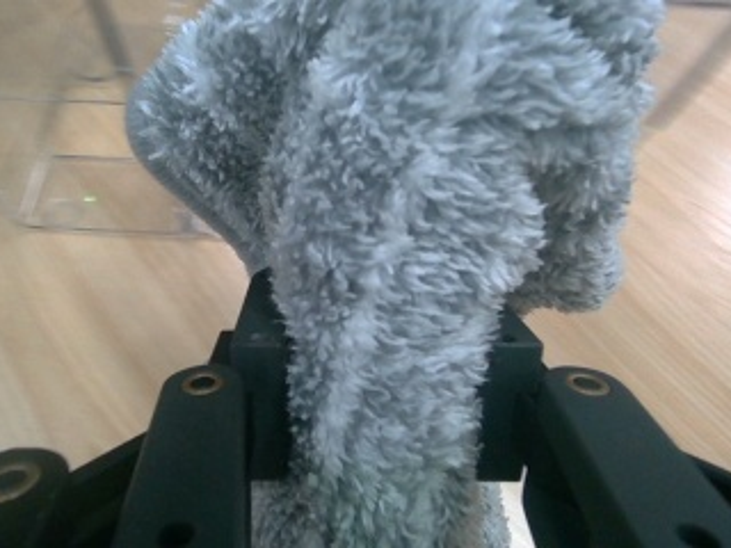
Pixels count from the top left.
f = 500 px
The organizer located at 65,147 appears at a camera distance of 9 inches.
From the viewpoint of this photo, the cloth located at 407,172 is 3 inches away.
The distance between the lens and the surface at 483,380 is 3 inches.
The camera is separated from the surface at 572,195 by 3 inches.
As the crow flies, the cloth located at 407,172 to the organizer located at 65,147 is 9 inches.
